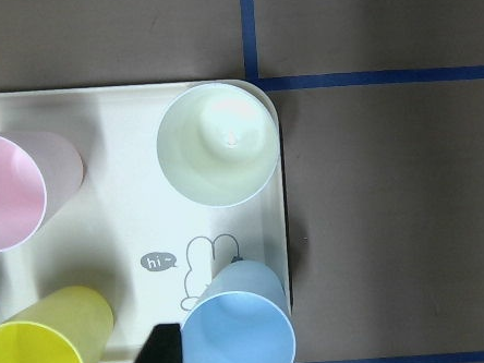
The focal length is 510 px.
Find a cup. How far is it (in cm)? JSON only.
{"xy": [11, 177], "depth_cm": 37.2}
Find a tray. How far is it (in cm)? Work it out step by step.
Location: (130, 239)
Endpoints: (108, 87), (124, 362)
Size in the image = sqrt((124 - 108)^2 + (362 - 87)^2) = 275 px
Real size: about 22.5 cm
Distance = focal length * real size / size in the image = 510 * 22.5 / 275 = 41.7 cm
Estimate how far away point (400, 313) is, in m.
0.42
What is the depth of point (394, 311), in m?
0.42
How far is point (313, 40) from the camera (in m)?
0.38
